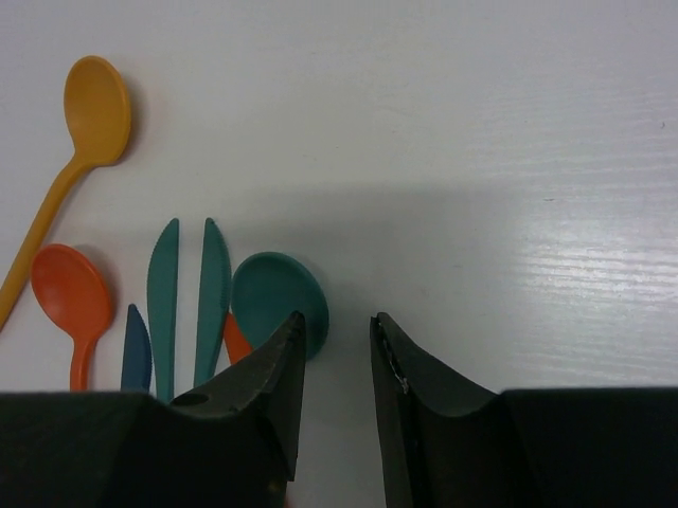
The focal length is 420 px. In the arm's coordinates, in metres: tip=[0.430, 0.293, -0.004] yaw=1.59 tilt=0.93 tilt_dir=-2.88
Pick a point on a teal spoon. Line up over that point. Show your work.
Teal spoon: at (278, 296)
Going straight down, the gripper lands at: (341, 321)
Offset right in the picture: about -0.024 m
Offset up in the picture: about 0.008 m
Picture right, in the arm's axes = (cos(yaw), sin(yaw)) = (cos(1.59), sin(1.59)) = (-0.019, 1.000)
Picture up, in the arm's axes = (-sin(yaw), cos(yaw)) = (-1.000, -0.019)
Move = offset right * picture right + offset up * picture up = -0.024 * (-0.019, 1.000) + 0.008 * (-1.000, -0.019) = (-0.008, -0.024) m
Target = tip + move = (0.430, 0.293) + (-0.008, -0.024) = (0.422, 0.269) m
Distance to move = sqrt((-0.008)^2 + (-0.024)^2) = 0.025 m
Lined up to begin with (within 0.02 m)? 0.025 >= 0.02, so no
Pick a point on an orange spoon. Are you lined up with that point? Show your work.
Orange spoon: at (72, 291)
Going straight down, the gripper lands at: (341, 321)
Offset right in the picture: about -0.117 m
Offset up in the picture: about 0.011 m
Picture right, in the arm's axes = (cos(yaw), sin(yaw)) = (cos(1.59), sin(1.59)) = (-0.019, 1.000)
Picture up, in the arm's axes = (-sin(yaw), cos(yaw)) = (-1.000, -0.019)
Move = offset right * picture right + offset up * picture up = -0.117 * (-0.019, 1.000) + 0.011 * (-1.000, -0.019) = (-0.009, -0.117) m
Target = tip + move = (0.430, 0.293) + (-0.009, -0.117) = (0.421, 0.176) m
Distance to move = sqrt((-0.009)^2 + (-0.117)^2) = 0.117 m
Lined up (within 0.02 m)? 0.117 >= 0.02, so no
